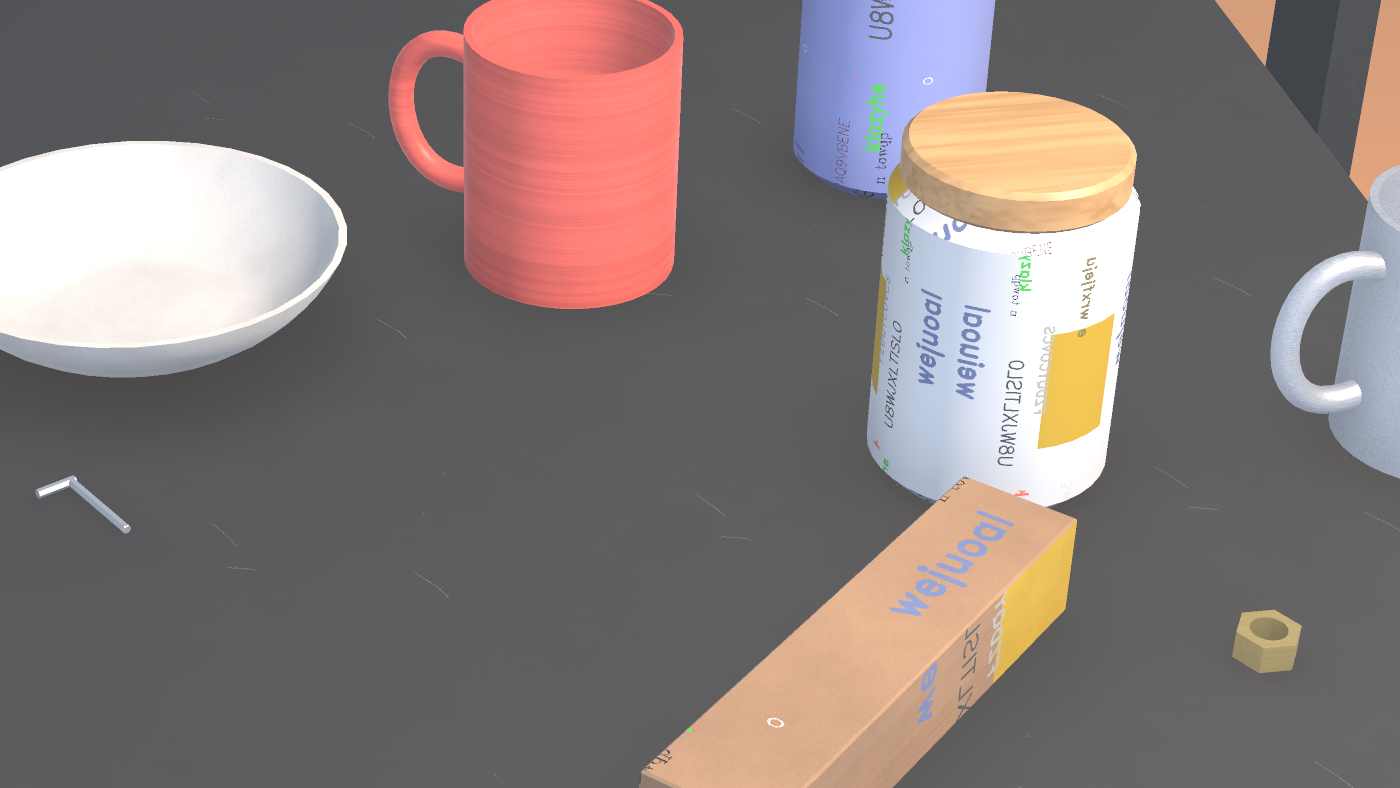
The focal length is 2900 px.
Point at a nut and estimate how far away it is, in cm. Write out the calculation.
Position in the image: (1266, 641)
Opposite edges: (1236, 635), (1297, 647)
Apparent span = sqrt((1297 - 1236)**2 + (647 - 635)**2) = 62 px
Physical span ~ 1.9 cm
Distance from the camera = focal length * physical span / apparent span = 2900 * 1.9 / 62 = 88.9 cm
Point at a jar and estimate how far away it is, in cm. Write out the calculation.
Position in the image: (1002, 296)
Opposite edges: (989, 485), (1022, 93)
Apparent span = sqrt((1022 - 989)**2 + (485 - 93)**2) = 393 px
Physical span ~ 13.3 cm
Distance from the camera = focal length * physical span / apparent span = 2900 * 13.3 / 393 = 98.1 cm
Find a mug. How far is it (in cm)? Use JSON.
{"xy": [1365, 341], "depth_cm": 101.5}
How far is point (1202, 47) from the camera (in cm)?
132.5
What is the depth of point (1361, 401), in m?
1.024
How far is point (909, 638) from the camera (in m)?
0.869
